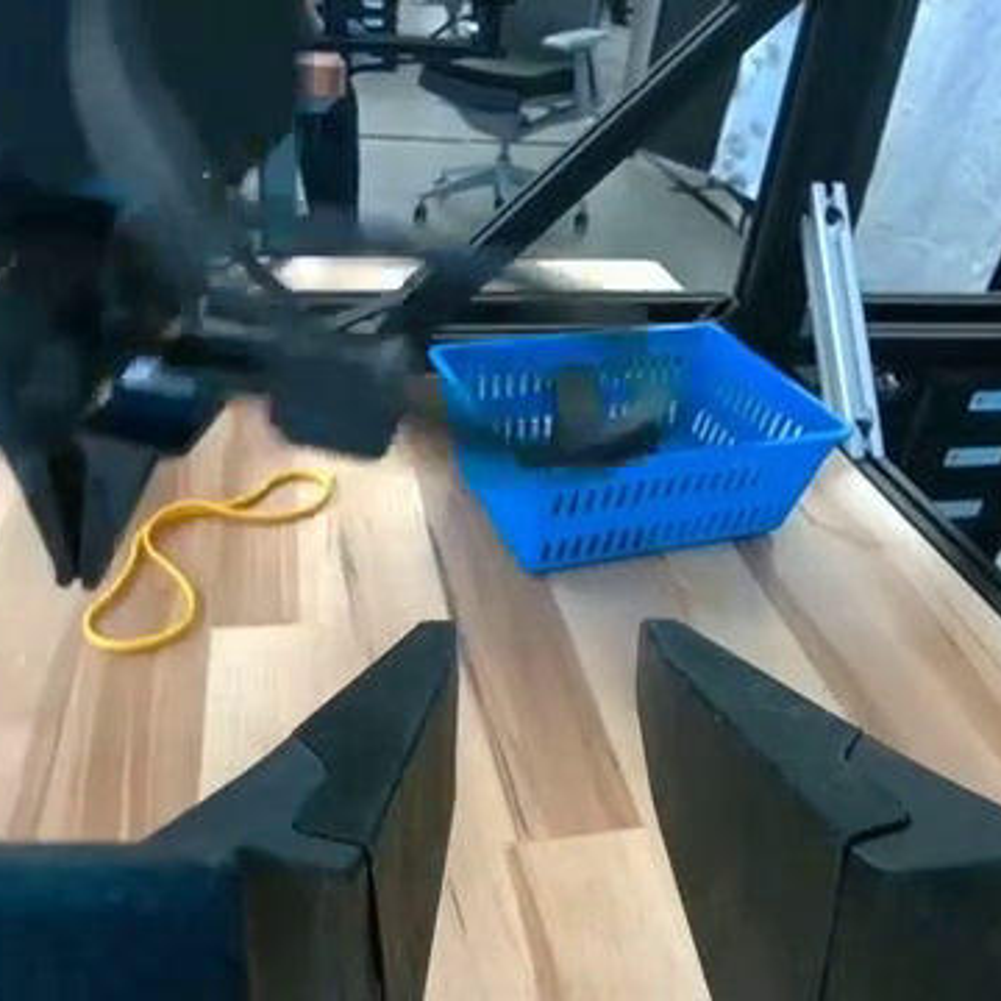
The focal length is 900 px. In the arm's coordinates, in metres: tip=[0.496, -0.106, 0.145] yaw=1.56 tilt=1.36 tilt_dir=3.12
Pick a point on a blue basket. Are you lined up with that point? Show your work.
Blue basket: pixel (713, 490)
Where the gripper would land if it went straight down: below the picture
Offset right in the picture ≈ 0.091 m
Offset up in the picture ≈ 0.234 m
Picture right, in the arm's axes = (cos(yaw), sin(yaw)) = (cos(1.56), sin(1.56)) = (0.011, 1.000)
Picture up, in the arm's axes = (-sin(yaw), cos(yaw)) = (-1.000, 0.011)
Move = offset right × picture right + offset up × picture up = 0.091 × (0.011, 1.000) + 0.234 × (-1.000, 0.011) = (-0.233, 0.094) m
Goal = tip + move = (0.496, -0.106) + (-0.233, 0.094) = (0.263, -0.012) m
Length of the move = √((-0.233)² + 0.094²) = 0.251 m
Lined up (within 0.02 m)? 0.251 ≥ 0.02, so no
